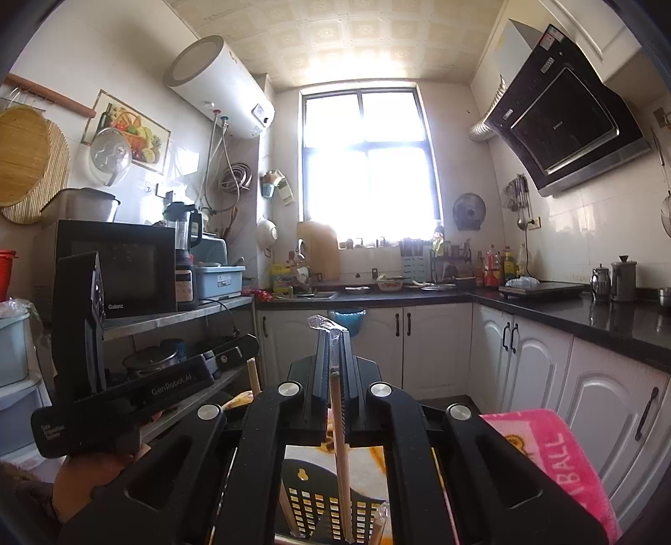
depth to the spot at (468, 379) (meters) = 1.30
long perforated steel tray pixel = Not found
